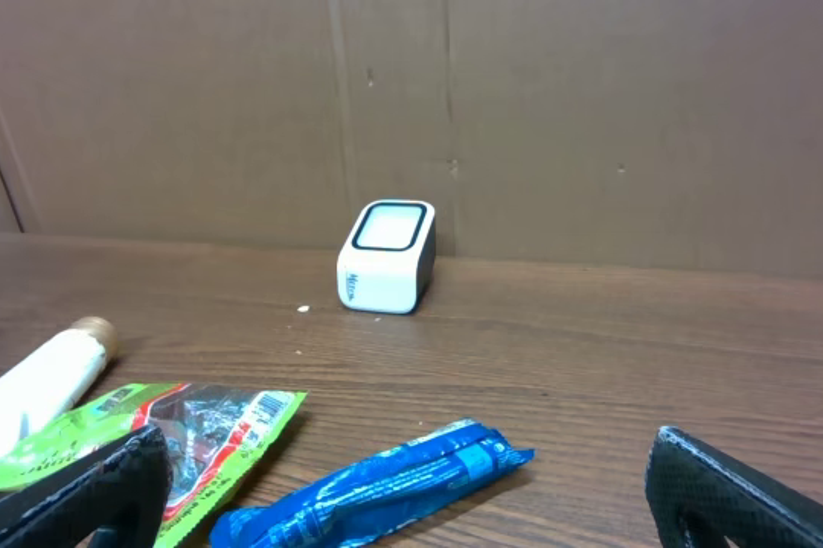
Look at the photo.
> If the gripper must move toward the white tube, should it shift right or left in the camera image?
Left
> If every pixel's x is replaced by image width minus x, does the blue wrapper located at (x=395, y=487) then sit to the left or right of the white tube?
Left
